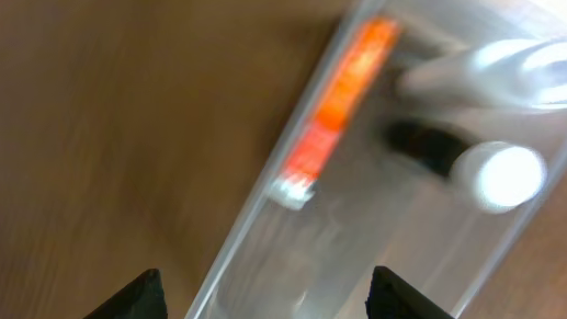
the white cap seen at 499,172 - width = 3.7cm
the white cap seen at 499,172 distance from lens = 17.3cm
